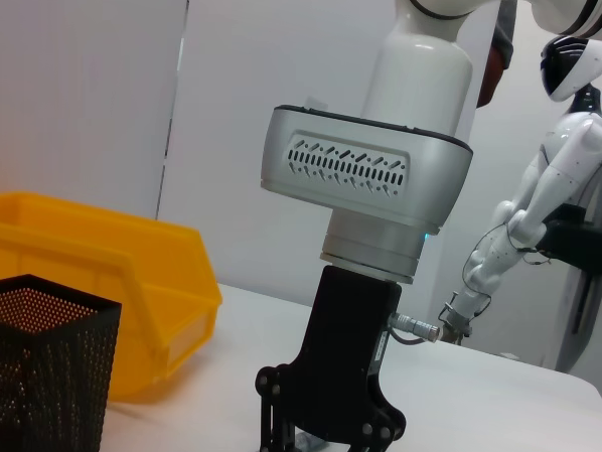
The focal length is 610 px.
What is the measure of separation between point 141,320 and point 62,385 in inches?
4.69

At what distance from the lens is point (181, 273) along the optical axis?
56.7 cm

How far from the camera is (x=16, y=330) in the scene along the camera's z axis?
29.6cm

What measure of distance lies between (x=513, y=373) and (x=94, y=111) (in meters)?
0.56

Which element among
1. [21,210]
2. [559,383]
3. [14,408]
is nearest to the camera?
[14,408]

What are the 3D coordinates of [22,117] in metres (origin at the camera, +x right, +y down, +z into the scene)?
(-0.259, -0.101, 0.572)

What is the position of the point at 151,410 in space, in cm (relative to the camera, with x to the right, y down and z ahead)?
(-11.4, 14.1, 46.8)

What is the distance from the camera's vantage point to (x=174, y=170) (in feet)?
2.82

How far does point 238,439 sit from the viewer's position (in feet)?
1.48

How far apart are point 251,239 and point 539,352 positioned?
1.66 m

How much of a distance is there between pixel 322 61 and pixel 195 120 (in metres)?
0.19

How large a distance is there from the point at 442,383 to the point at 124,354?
1.120 feet

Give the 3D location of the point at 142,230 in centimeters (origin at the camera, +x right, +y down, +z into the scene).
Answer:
(-14.7, 0.4, 56.6)

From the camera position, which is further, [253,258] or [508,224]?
[508,224]

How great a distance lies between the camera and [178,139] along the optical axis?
85.3 cm

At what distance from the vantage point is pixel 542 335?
2174 mm

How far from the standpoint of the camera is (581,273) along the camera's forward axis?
188.3 centimetres

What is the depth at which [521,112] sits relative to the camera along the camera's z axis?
7.883 ft

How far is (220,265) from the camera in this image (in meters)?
0.87

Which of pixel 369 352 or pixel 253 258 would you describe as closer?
pixel 369 352

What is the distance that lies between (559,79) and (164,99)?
1.46m

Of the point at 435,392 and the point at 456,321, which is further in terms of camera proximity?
the point at 456,321

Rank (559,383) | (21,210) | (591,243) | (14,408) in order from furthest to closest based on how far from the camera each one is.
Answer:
1. (591,243)
2. (559,383)
3. (21,210)
4. (14,408)
